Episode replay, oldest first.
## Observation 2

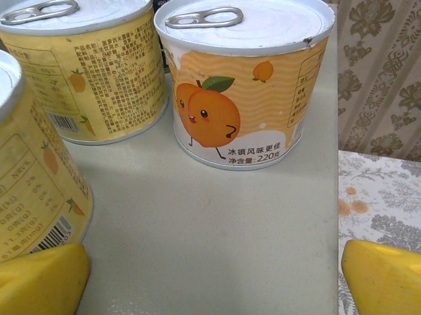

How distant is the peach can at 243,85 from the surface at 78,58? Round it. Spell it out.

seven centimetres

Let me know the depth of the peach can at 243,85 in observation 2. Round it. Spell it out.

nine centimetres

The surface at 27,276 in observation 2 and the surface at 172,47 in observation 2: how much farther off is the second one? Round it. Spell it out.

three centimetres

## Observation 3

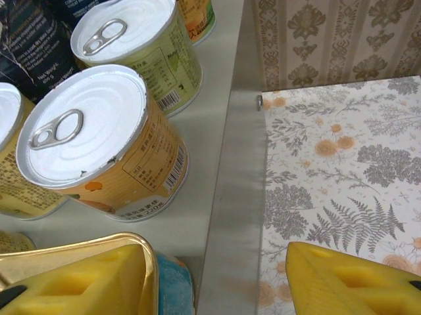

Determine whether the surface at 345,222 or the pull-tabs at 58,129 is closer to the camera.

the pull-tabs at 58,129

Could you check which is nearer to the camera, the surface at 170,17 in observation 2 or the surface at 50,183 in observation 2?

the surface at 50,183 in observation 2

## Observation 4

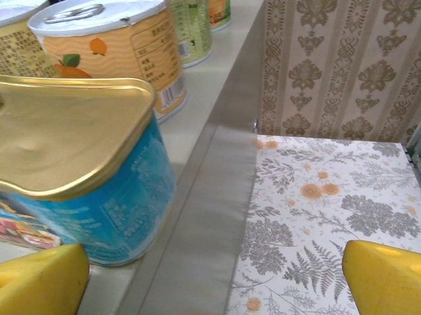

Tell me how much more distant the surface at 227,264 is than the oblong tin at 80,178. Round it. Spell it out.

twenty-seven centimetres

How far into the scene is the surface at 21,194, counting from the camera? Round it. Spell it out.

seven centimetres

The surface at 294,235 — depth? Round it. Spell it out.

forty-seven centimetres

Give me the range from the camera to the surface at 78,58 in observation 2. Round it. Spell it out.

eleven centimetres

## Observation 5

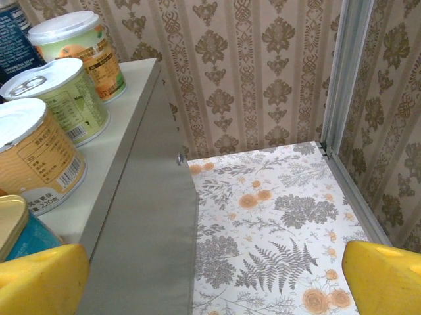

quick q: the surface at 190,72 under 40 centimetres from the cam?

nope

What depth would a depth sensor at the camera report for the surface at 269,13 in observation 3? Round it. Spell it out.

forty-eight centimetres

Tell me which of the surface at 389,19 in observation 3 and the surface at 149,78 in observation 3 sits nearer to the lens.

the surface at 149,78 in observation 3

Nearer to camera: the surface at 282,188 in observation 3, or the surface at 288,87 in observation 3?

the surface at 282,188 in observation 3

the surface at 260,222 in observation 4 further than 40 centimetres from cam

yep

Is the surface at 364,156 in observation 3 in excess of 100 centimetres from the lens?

nope

